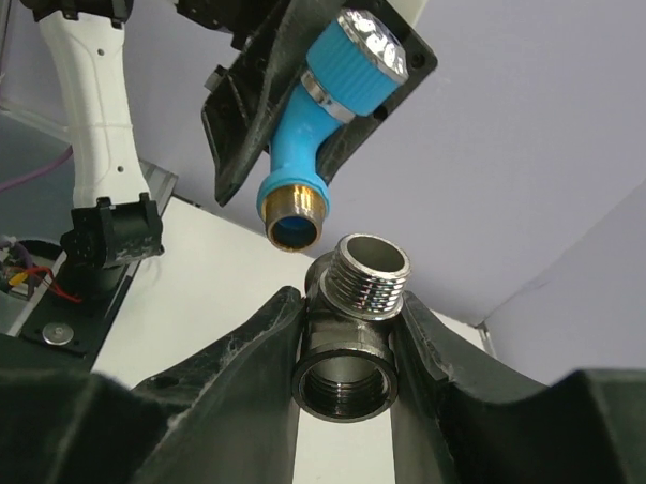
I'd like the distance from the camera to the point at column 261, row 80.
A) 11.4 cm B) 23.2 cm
B
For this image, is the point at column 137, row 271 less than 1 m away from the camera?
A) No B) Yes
B
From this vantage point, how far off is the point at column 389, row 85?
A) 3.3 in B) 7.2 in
B
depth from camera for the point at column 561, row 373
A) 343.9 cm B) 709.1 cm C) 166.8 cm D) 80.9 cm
D
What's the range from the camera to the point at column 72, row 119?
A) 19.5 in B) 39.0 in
A
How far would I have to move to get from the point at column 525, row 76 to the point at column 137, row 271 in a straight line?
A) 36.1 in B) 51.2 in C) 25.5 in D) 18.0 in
C
